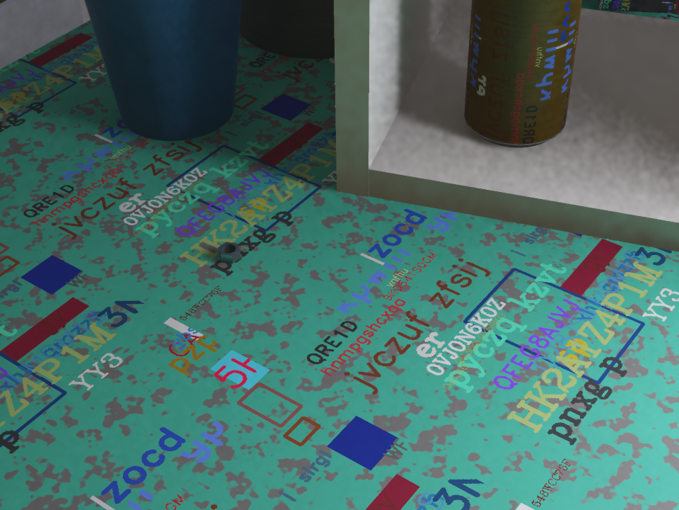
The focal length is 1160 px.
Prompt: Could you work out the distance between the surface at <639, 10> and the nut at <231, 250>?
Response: 341 mm

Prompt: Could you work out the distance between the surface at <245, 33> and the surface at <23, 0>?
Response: 996 mm

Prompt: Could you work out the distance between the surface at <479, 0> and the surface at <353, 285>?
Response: 150 mm

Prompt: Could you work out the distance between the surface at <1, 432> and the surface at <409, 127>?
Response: 263 mm

